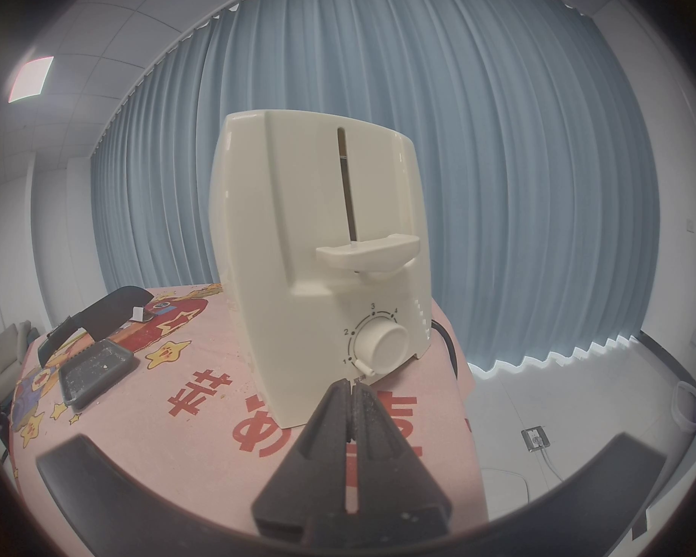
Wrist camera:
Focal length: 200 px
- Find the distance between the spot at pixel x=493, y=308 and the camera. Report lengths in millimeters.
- 833 mm
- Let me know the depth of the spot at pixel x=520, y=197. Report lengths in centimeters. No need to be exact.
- 65 cm
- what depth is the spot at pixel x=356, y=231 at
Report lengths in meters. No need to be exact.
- 0.10 m
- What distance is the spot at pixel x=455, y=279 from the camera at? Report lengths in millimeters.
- 844 mm
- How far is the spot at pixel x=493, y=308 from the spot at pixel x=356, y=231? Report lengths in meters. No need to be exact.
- 1.05 m
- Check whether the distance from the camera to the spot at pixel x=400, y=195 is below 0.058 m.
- no
